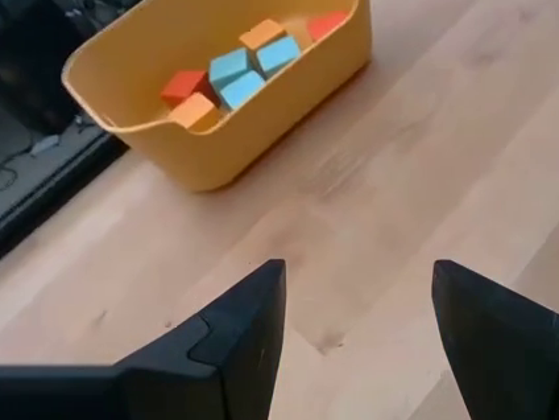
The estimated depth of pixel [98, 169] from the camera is 365 mm.
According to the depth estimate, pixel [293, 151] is 298 mm from the camera.
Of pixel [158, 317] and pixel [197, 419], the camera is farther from pixel [158, 317].
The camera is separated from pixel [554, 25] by 275 mm.
